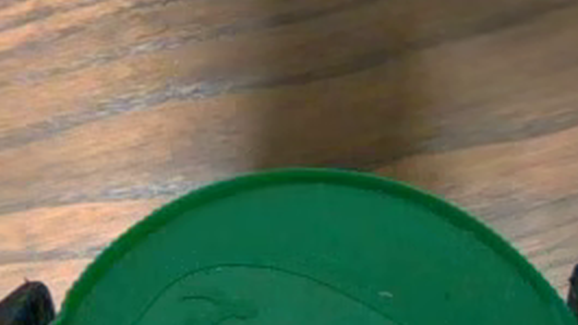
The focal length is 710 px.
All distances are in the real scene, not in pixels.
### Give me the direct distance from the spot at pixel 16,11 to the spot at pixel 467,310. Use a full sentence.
The actual distance between the spot at pixel 16,11 and the spot at pixel 467,310 is close to 16.2cm.

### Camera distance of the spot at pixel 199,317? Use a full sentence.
The range from the camera to the spot at pixel 199,317 is 7.7cm.

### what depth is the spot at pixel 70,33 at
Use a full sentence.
The spot at pixel 70,33 lies at roughly 19.4cm from the camera.

